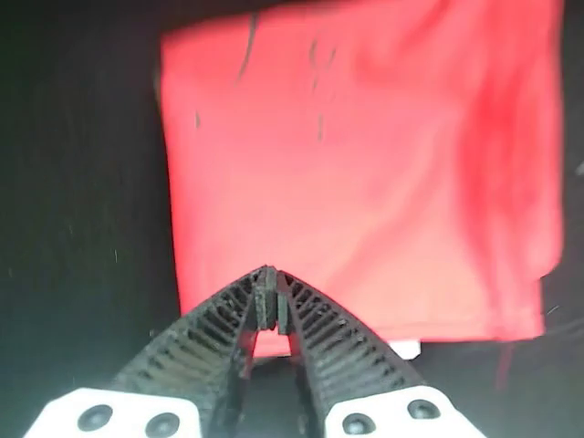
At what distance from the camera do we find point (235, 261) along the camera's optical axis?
0.232 meters

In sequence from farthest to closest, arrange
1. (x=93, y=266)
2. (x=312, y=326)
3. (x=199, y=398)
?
(x=93, y=266) → (x=312, y=326) → (x=199, y=398)

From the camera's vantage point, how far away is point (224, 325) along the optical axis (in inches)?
4.01

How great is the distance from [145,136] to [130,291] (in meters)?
0.088

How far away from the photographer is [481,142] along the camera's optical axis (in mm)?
247

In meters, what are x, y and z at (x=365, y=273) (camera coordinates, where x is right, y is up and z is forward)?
(0.045, -0.035, 0.237)

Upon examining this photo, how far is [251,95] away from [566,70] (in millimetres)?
193

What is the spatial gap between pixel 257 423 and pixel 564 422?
7.27 inches

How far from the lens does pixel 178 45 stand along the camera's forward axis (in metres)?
0.237

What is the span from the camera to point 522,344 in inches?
9.75

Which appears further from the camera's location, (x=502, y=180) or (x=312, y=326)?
(x=502, y=180)

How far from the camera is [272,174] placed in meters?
0.236

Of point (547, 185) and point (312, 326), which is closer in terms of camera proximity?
point (312, 326)

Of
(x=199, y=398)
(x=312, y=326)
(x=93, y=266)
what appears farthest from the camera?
(x=93, y=266)

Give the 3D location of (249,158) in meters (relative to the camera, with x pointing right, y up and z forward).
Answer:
(-0.021, 0.031, 0.235)

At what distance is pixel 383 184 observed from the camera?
23.9 centimetres

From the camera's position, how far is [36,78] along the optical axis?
0.764 feet

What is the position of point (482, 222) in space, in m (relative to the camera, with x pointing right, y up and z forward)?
(0.115, -0.006, 0.245)

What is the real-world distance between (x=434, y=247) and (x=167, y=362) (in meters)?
0.189

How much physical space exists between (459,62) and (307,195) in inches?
4.70

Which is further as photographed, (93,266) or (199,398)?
(93,266)

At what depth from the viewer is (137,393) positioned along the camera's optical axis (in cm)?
8.0

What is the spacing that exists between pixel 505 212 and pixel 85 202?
243mm
